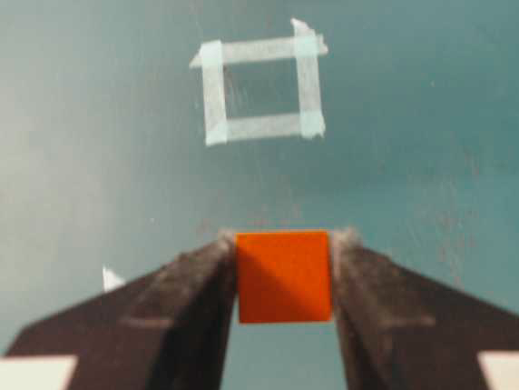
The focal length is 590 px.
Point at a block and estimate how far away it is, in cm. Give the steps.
Location: (282, 275)
Opposite edges: (282, 232), (286, 323)
Span in the image = √((286 − 282)² + (323 − 232)²) = 91 px
Physical span ≈ 2.4 cm
Depth = focal length × physical span ÷ span in the image = 590 × 2.4 ÷ 91 = 15.6 cm
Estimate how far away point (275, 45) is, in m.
0.326
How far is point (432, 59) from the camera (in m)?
0.320
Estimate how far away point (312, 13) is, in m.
0.328
